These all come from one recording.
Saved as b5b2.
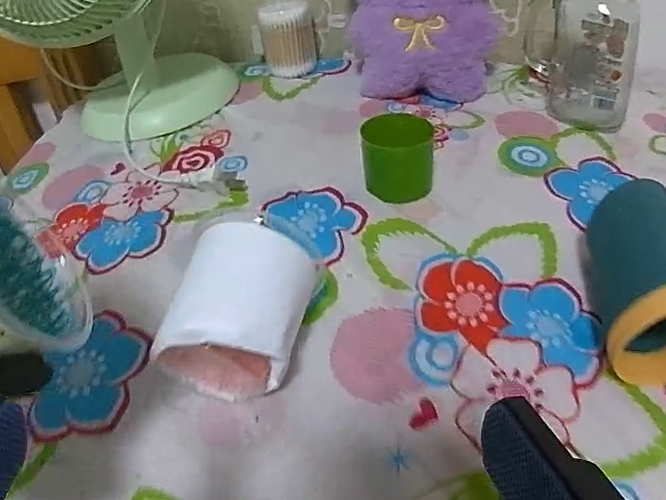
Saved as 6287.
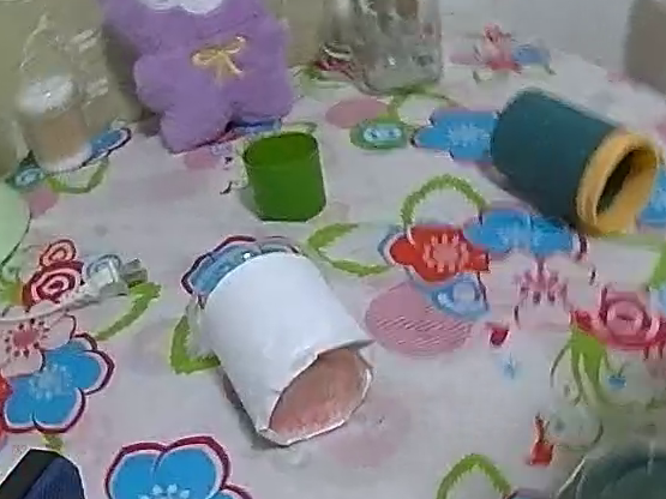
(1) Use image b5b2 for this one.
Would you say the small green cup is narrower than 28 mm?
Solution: no
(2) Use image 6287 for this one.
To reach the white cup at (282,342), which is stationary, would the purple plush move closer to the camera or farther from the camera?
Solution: closer
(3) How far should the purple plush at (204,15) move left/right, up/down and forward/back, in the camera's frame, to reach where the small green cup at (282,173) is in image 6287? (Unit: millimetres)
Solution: right 79 mm, down 139 mm, back 86 mm
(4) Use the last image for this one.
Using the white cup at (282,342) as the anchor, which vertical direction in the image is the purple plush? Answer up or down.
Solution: up
